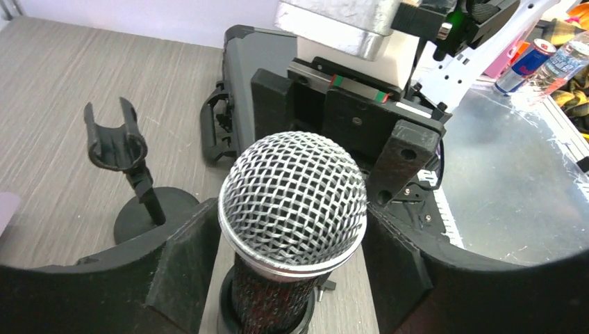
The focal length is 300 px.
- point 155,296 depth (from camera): 0.080 metres.
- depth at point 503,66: 0.753 metres.
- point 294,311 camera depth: 0.142 metres.
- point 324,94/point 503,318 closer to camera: Point 503,318.
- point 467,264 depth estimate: 0.068 metres.
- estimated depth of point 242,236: 0.104 metres.
